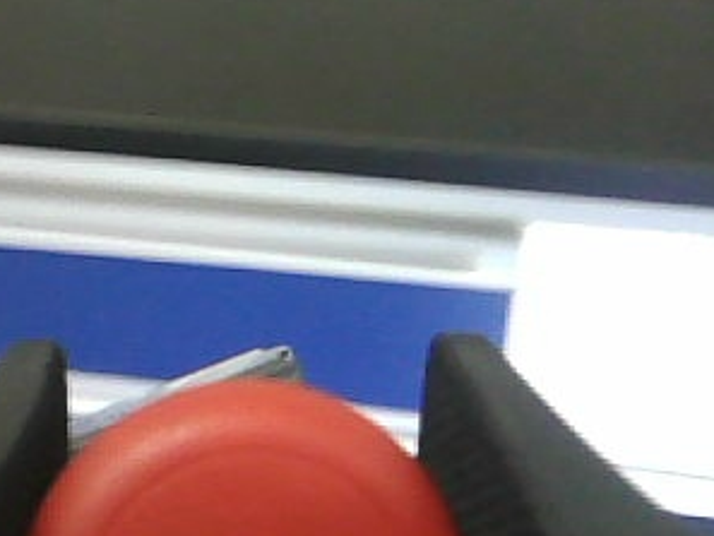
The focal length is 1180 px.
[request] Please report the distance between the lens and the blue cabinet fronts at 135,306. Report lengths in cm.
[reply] 67.4 centimetres
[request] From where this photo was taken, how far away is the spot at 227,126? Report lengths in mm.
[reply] 572 millimetres
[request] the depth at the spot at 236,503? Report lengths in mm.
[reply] 100 millimetres
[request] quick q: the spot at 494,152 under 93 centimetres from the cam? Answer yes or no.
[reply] Yes
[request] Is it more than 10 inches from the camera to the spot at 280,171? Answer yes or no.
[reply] Yes
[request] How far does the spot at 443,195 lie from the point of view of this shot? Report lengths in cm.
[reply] 57.9 centimetres
